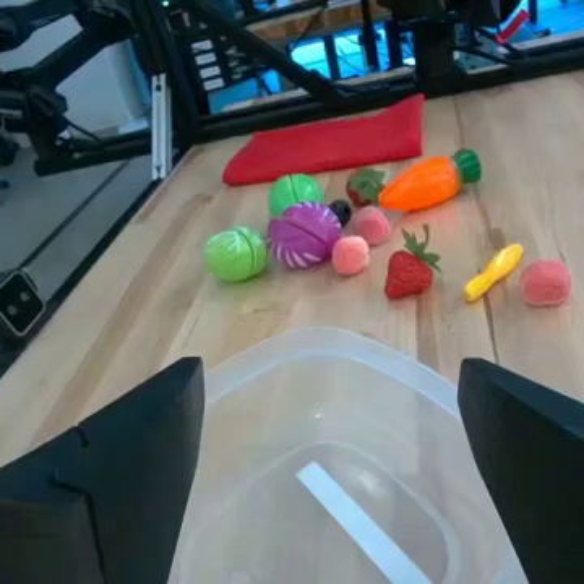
If I'm looking through this camera, how far away is the red strawberry at <409, 271> in cm?
36.5 cm

Where is the red strawberry at <409, 271> left-right relative to the gripper fingers, and how far in cm?
6.7 cm to the right

